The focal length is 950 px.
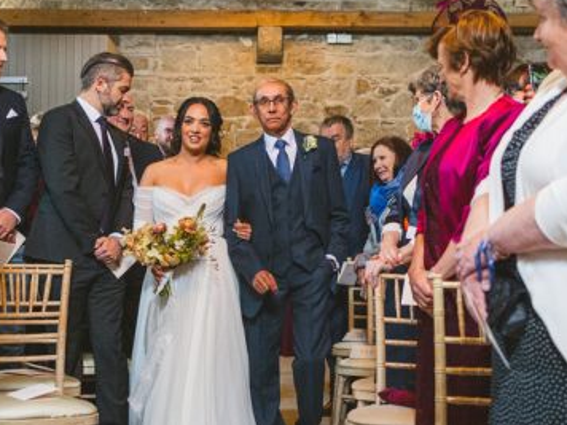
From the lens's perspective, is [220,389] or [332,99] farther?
[332,99]

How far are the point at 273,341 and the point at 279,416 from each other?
0.36 m

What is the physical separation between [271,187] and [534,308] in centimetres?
279

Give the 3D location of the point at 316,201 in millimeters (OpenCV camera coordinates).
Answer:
(160, -55, 4741)

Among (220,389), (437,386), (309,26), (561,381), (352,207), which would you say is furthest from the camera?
(309,26)

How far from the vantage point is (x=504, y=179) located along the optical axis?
2222 millimetres

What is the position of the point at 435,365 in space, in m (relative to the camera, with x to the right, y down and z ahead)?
(0.45, 0.45, 2.85)

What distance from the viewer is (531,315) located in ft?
6.65

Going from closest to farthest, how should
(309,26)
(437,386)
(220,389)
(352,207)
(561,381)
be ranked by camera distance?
1. (561,381)
2. (437,386)
3. (220,389)
4. (352,207)
5. (309,26)

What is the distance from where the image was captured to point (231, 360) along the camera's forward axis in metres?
4.56

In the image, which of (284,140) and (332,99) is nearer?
(284,140)

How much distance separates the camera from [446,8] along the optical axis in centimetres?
341

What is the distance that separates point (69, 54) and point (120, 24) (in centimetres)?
56

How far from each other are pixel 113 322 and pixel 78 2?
214 inches

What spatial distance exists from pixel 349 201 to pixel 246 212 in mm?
2013

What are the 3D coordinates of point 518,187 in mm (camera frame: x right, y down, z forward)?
(510, -55, 2113)

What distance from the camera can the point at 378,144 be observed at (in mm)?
6140

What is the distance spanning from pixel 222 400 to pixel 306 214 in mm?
994

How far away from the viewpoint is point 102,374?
4647 millimetres

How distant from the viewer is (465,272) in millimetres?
2246

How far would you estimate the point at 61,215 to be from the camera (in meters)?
4.69

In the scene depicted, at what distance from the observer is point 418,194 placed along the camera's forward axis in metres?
4.05
